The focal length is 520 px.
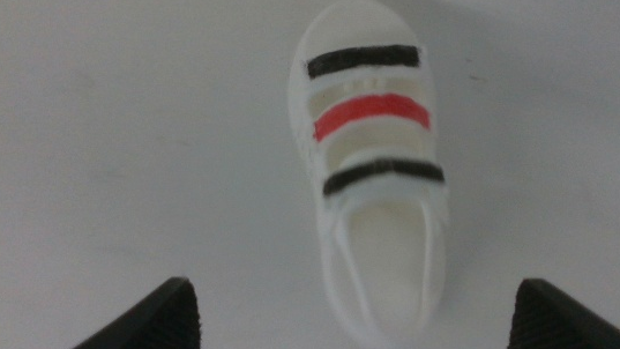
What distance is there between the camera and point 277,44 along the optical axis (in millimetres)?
222

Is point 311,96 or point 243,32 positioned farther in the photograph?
point 243,32

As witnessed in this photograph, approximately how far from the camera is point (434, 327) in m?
0.218

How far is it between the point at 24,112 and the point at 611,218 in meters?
0.251

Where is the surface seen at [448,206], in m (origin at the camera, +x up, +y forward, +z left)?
(-0.013, 0.220, -0.059)

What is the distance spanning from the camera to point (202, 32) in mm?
223

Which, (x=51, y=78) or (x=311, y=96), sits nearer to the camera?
(x=311, y=96)

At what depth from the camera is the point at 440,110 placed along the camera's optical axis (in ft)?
0.726

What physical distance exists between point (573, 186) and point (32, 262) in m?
0.229

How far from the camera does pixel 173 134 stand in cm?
22.1

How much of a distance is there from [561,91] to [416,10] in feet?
0.234

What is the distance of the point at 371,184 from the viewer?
0.194 metres

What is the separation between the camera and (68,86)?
8.75 inches

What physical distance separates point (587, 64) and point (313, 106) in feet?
0.401

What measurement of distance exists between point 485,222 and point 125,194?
15.2 cm

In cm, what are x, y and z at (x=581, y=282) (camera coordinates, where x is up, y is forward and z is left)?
(-4.6, 21.8, -11.4)

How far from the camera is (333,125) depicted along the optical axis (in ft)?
0.635

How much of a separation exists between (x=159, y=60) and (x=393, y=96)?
0.101 meters

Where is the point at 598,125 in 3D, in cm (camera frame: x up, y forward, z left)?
(2.1, 22.2, -12.3)

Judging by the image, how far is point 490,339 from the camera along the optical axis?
21.7cm
